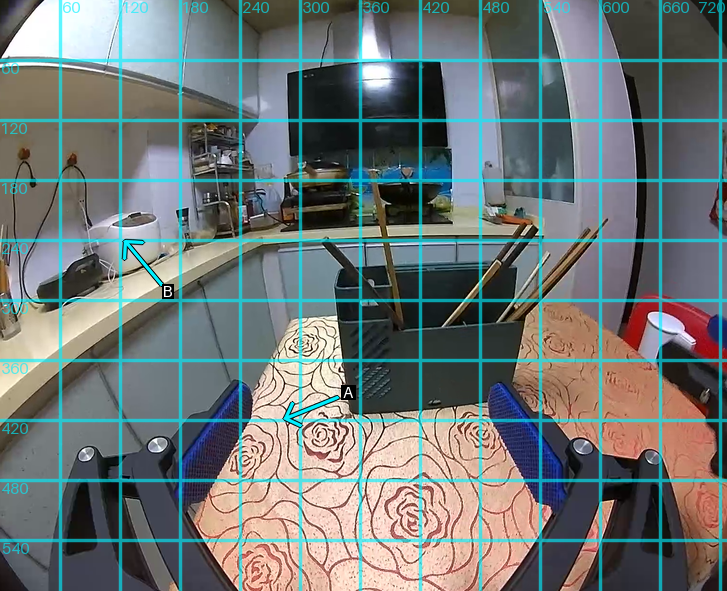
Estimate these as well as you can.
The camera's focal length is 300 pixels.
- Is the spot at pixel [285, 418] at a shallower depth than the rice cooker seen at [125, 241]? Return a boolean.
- true
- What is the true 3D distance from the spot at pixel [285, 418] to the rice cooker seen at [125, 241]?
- ~86.8 centimeters
